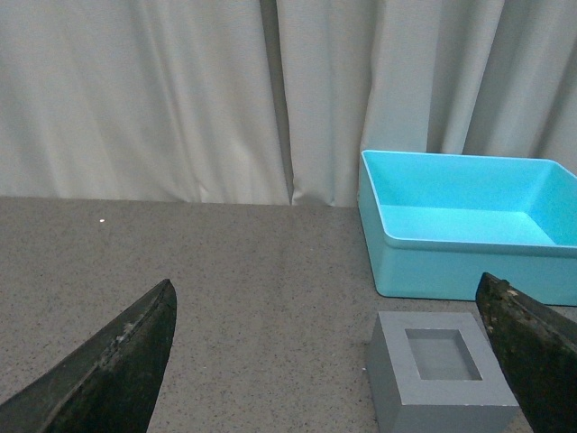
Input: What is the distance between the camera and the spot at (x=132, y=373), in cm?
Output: 7.5
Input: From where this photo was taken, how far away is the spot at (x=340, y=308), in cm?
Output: 44.6
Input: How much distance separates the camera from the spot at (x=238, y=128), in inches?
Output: 22.9
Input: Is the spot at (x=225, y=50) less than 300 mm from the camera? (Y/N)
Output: N.
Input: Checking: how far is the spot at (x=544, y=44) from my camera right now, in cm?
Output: 50.6
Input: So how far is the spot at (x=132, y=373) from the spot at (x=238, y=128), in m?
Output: 0.542
